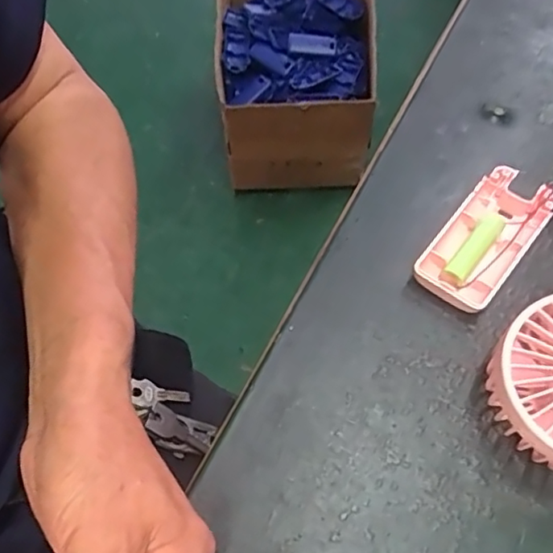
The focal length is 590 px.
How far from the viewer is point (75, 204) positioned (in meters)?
0.329

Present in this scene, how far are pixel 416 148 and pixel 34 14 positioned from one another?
0.247 meters

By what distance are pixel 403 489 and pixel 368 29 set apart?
105.3 centimetres

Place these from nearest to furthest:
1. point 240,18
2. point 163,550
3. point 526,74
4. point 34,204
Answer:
point 163,550, point 34,204, point 526,74, point 240,18

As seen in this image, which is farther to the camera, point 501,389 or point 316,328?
point 316,328

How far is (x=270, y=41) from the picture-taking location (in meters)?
1.130

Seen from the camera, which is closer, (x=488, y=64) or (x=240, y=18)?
(x=488, y=64)

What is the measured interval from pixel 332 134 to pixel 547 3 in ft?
2.154

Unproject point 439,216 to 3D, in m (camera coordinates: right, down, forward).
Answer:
(0.100, -0.036, 0.377)

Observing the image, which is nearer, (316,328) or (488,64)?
(316,328)

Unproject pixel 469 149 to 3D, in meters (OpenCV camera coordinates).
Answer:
(0.125, -0.082, 0.404)

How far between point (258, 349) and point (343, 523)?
0.784m

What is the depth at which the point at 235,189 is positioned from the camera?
4.141 feet

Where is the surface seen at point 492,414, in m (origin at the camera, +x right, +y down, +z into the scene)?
(0.115, 0.075, 0.317)

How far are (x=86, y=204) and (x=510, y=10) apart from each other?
0.342 m

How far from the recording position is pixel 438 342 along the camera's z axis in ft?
1.098

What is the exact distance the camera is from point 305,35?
1.128m

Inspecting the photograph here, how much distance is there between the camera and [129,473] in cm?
23.2

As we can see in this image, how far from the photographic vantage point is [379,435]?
1.028 ft

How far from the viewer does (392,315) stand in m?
0.346

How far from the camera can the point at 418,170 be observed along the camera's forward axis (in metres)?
0.401

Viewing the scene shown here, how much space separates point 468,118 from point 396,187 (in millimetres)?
72

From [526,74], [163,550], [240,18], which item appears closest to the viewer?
[163,550]
